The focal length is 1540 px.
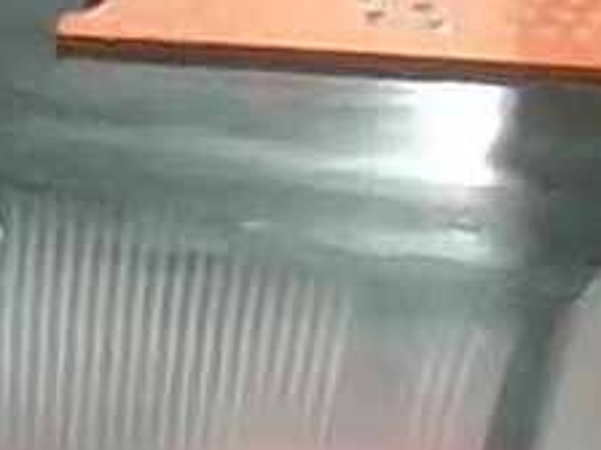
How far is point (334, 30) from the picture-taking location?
2.565ft

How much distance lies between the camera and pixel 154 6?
0.796m

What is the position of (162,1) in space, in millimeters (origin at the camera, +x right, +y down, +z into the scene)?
(-71, -116, 801)

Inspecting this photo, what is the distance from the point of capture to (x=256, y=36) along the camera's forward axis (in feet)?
2.554

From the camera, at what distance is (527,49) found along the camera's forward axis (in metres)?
0.758

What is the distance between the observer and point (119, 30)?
0.783 m

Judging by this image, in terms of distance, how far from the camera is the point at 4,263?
0.627 meters

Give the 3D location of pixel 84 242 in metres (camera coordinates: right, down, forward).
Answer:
(-0.087, 0.007, 0.641)

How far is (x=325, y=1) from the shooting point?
2.627ft

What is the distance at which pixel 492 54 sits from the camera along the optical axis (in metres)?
0.760

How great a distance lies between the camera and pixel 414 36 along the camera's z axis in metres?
0.773
